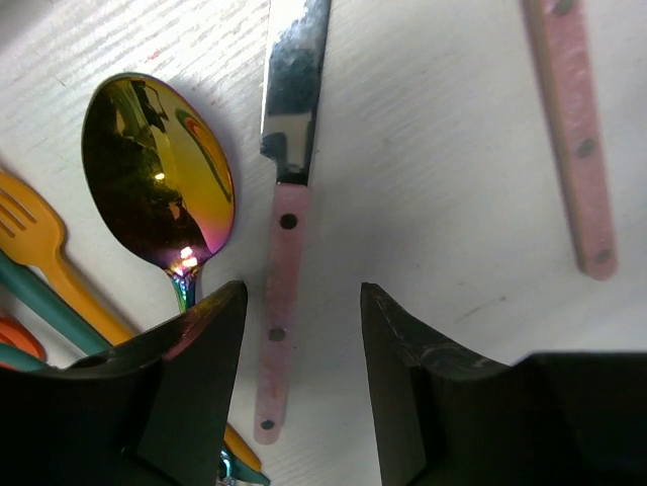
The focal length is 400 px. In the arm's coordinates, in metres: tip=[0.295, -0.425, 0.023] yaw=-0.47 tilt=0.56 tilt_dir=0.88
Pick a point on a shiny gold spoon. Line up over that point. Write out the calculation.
Shiny gold spoon: at (157, 172)
Going straight down, the gripper lands at: (300, 288)
Offset right in the image ≈ -0.041 m
Offset up in the image ≈ 0.048 m
Image right, in the arm's axes = (cos(yaw), sin(yaw)) = (cos(-0.47), sin(-0.47)) = (0.892, -0.453)
Image up, in the arm's axes = (-sin(yaw), cos(yaw)) = (0.453, 0.892)
Move = offset right · image right + offset up · image up = -0.041 · (0.892, -0.453) + 0.048 · (0.453, 0.892) = (-0.015, 0.061) m
New position = tip + move = (0.295, -0.425) + (-0.015, 0.061) = (0.280, -0.364) m
Distance to move = √((-0.015)² + 0.061²) = 0.063 m
Lined up to begin with (within 0.02 m)? 0.063 ≥ 0.02, so no
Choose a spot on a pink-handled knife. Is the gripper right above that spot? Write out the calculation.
Pink-handled knife: at (283, 253)
Going straight down, the gripper lands at: (300, 288)
Offset right in the image ≈ -0.006 m
Offset up in the image ≈ 0.015 m
Image right, in the arm's axes = (cos(yaw), sin(yaw)) = (cos(-0.47), sin(-0.47)) = (0.892, -0.453)
Image up, in the arm's axes = (-sin(yaw), cos(yaw)) = (0.453, 0.892)
Move = offset right · image right + offset up · image up = -0.006 · (0.892, -0.453) + 0.015 · (0.453, 0.892) = (0.001, 0.016) m
New position = tip + move = (0.295, -0.425) + (0.001, 0.016) = (0.296, -0.409) m
Distance to move = √(0.001² + 0.016²) = 0.016 m
Lined up (within 0.02 m)? 0.016 < 0.02, so yes
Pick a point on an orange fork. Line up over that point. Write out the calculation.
Orange fork: at (40, 243)
Going straight down, the gripper lands at: (300, 288)
Offset right in the image ≈ -0.090 m
Offset up in the image ≈ 0.022 m
Image right, in the arm's axes = (cos(yaw), sin(yaw)) = (cos(-0.47), sin(-0.47)) = (0.892, -0.453)
Image up, in the arm's axes = (-sin(yaw), cos(yaw)) = (0.453, 0.892)
Move = offset right · image right + offset up · image up = -0.090 · (0.892, -0.453) + 0.022 · (0.453, 0.892) = (-0.070, 0.060) m
New position = tip + move = (0.295, -0.425) + (-0.070, 0.060) = (0.225, -0.365) m
Distance to move = √((-0.070)² + 0.060²) = 0.092 m
Lined up to begin with (within 0.02 m)? 0.092 ≥ 0.02, so no
